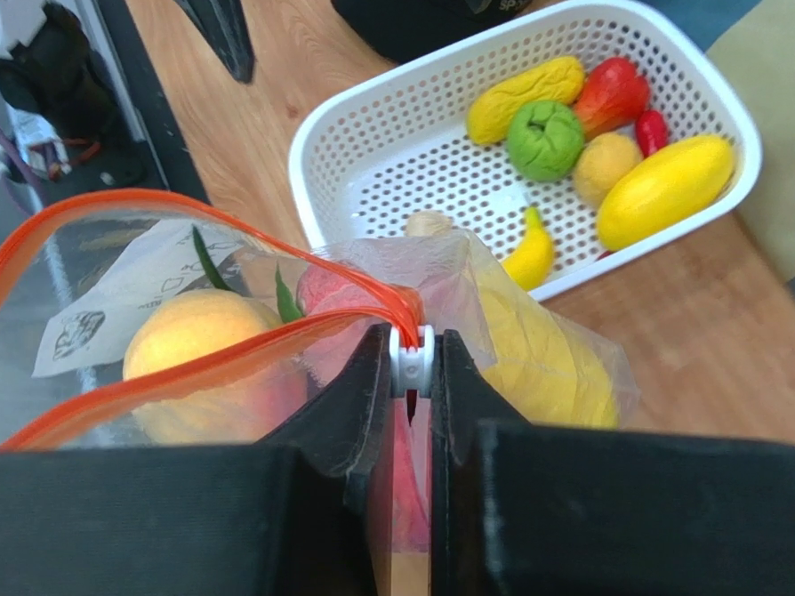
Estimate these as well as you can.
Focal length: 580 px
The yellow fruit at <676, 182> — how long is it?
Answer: 0.112m
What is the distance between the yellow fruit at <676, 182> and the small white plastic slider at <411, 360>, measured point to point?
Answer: 0.381m
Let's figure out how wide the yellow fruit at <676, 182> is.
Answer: 0.054m
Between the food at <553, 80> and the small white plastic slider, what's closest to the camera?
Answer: the small white plastic slider
